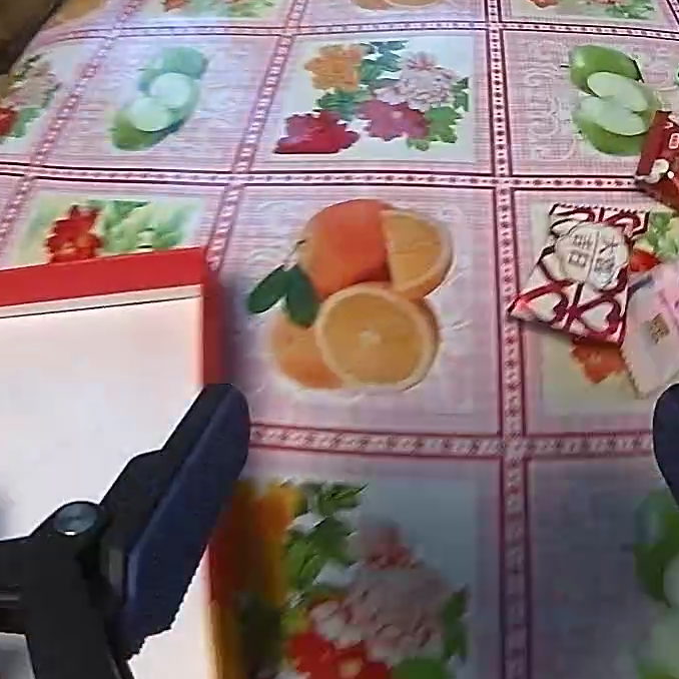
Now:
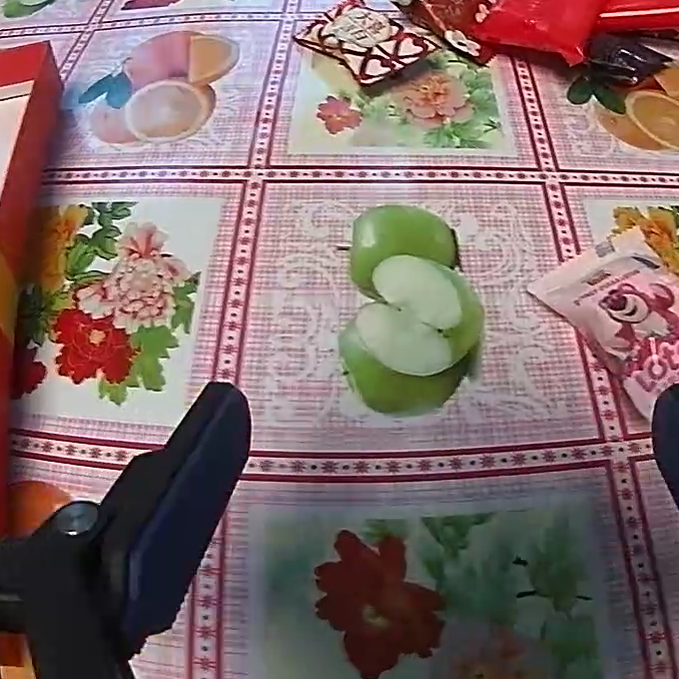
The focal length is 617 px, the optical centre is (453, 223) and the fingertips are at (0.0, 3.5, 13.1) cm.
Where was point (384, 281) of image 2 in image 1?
[674, 585]
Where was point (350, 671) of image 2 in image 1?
out of view
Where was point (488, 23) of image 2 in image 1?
out of view
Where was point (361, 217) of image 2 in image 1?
[642, 505]
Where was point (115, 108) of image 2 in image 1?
[301, 327]
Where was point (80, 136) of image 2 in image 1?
[261, 369]
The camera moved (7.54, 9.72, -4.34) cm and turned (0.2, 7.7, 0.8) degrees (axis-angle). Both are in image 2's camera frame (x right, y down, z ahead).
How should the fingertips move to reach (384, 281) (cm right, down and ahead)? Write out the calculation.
Match in image 1: (674, 585)
Lens distortion: too large to triangulate
Depth by eye ≈ 21.8 cm
Right of the camera = (x - centre x) * depth / focal length = (384 - 453) * 21.8 / 617 = -2.4 cm
Down from the camera = (y - centre y) * depth / focal length = (281 - 223) * 21.8 / 617 = 2.0 cm
From the fingertips = (right, down, depth) - fingertips = (-2.4, 2.0, 21.8) - (0.0, 3.5, 13.1) = (-2.4, -1.5, 8.7) cm
Between the fingers? no
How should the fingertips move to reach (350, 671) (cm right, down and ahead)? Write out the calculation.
Match in image 1: out of view, so can't triangulate
Depth by eye ≈ 12.8 cm
Right of the camera ≈ -2.7 cm
Down from the camera ≈ 11.7 cm
From the fingertips = (right, down, depth) - fingertips = (-2.7, 11.7, 12.8) - (0.0, 3.5, 13.1) = (-2.7, 8.2, -0.3) cm
Between the fingers? no
